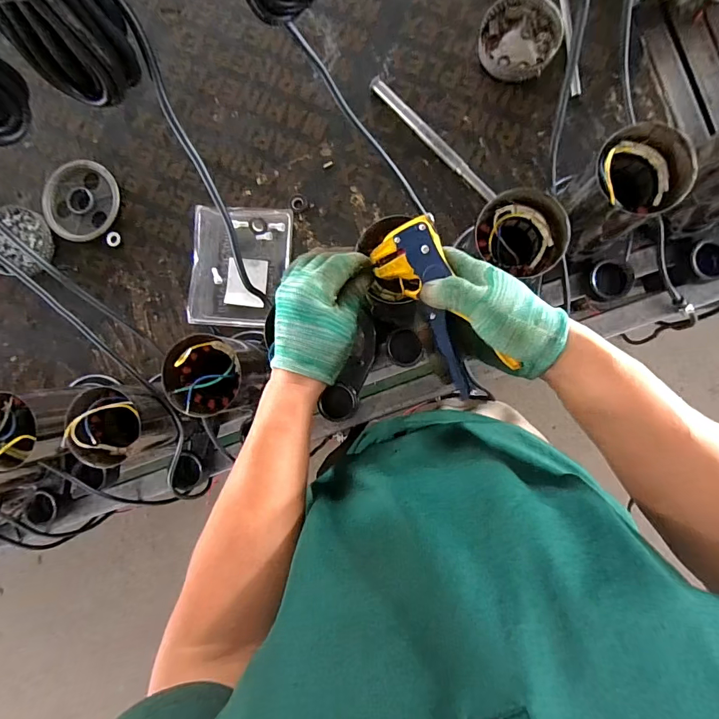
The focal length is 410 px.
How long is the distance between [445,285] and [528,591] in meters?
0.23

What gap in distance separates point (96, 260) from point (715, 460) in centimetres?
79.2

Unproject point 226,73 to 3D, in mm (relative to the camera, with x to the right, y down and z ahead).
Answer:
(-202, -436, 628)

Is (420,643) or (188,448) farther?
(188,448)

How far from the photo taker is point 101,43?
0.26 metres

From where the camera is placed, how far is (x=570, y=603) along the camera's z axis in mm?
203

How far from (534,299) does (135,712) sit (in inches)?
16.37

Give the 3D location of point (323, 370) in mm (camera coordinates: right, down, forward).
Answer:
(-33, 11, 380)

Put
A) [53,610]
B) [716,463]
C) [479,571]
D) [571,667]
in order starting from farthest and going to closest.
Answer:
[53,610], [716,463], [479,571], [571,667]

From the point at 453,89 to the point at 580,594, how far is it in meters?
0.63

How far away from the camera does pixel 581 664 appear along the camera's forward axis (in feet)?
0.58

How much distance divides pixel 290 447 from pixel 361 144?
0.46m

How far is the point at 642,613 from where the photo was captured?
7.48 inches

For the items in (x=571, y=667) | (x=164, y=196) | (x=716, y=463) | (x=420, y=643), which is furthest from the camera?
(x=164, y=196)

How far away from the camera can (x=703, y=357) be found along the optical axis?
125.1cm

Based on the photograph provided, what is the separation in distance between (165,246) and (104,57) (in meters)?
0.40

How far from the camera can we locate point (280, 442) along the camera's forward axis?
14.42 inches

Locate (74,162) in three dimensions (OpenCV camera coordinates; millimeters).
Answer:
(-446, -308, 646)

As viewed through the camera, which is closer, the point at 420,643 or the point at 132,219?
the point at 420,643

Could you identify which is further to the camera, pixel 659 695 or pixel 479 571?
pixel 479 571

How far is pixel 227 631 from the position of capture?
0.32 m

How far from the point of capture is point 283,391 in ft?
1.23

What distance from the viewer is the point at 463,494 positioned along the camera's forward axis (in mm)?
308
